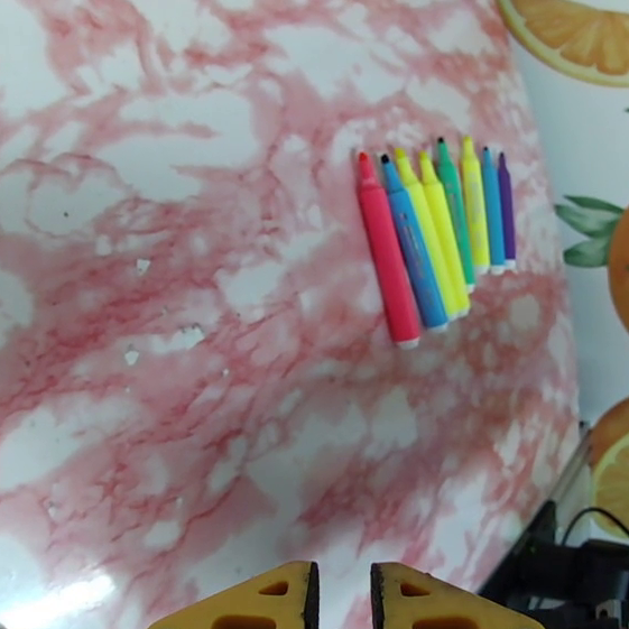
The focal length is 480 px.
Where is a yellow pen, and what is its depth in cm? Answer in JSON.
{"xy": [434, 193], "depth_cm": 31.7}
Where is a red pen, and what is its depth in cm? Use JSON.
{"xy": [400, 308], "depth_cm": 29.0}
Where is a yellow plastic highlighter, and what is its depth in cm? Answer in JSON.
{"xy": [472, 178], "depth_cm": 36.6}
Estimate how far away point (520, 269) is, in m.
0.460
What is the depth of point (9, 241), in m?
0.137
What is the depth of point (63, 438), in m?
0.152
